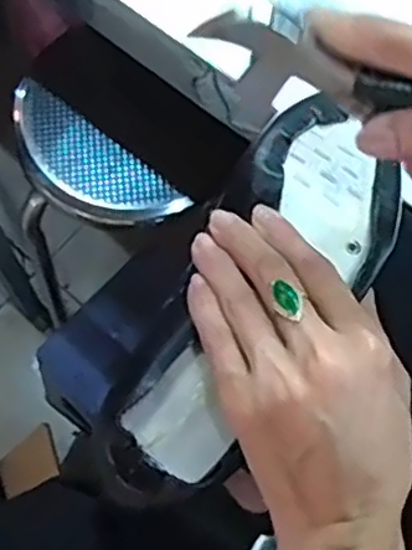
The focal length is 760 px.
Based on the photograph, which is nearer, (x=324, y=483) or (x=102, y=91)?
(x=324, y=483)

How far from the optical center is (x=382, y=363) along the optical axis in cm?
29.3

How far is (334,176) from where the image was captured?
37.3 centimetres

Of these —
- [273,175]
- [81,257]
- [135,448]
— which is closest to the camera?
[135,448]

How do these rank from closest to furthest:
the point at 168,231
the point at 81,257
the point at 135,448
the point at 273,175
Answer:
1. the point at 135,448
2. the point at 273,175
3. the point at 168,231
4. the point at 81,257

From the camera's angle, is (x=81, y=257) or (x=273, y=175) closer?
(x=273, y=175)

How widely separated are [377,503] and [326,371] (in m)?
0.06

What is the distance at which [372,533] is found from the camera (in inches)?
11.71

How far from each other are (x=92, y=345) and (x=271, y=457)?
734 millimetres

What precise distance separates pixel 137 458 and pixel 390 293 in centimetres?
20.5

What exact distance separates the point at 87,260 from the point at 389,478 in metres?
1.03

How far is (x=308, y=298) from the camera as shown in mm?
312

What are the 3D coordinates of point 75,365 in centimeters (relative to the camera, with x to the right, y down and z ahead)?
(-16.9, 11.6, 100.7)

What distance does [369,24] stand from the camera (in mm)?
276

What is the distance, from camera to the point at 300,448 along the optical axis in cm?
29.2

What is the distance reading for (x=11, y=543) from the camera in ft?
1.44

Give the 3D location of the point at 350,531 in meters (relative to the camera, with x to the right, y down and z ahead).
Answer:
(0.054, 0.096, 0.295)

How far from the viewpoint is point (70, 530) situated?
0.45 m

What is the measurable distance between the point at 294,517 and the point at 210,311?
0.286ft

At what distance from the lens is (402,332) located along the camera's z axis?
1.481ft

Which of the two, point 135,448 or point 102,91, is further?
point 102,91

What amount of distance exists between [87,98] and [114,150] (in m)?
0.24

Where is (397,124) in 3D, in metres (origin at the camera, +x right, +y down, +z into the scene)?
(0.075, -0.059, 0.294)
